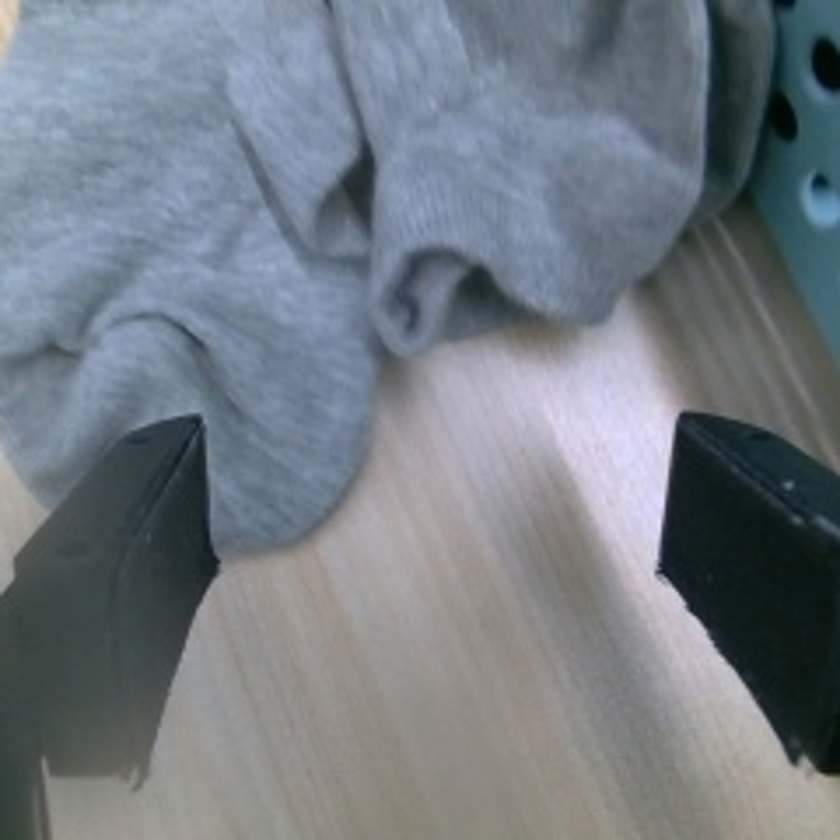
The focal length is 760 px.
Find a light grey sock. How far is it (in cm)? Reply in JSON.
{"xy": [533, 103], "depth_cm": 12.7}
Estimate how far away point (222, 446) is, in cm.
13.8
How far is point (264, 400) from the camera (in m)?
0.138
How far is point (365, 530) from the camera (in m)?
0.146
